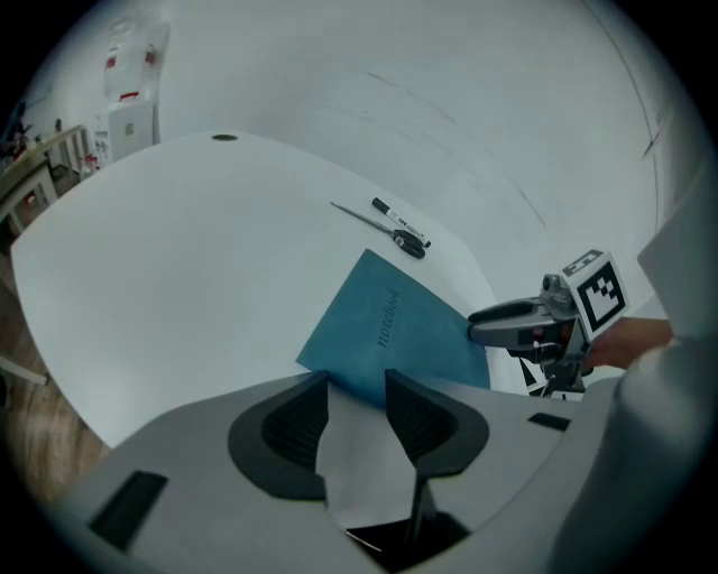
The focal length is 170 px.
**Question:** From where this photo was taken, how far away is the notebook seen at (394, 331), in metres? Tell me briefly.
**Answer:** Looking through the camera, the notebook seen at (394, 331) is about 0.153m away.

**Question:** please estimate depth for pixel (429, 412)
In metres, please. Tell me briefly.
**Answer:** The camera sees pixel (429, 412) at a depth of 0.067m.

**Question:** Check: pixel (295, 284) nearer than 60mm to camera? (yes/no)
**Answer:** no

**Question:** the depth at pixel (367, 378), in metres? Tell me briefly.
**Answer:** The z-distance from the camera to pixel (367, 378) is 0.125m.

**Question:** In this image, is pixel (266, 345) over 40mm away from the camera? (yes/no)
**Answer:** yes

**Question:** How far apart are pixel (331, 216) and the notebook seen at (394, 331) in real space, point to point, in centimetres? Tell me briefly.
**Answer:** distance from pixel (331, 216) to the notebook seen at (394, 331) is roughly 18.3cm

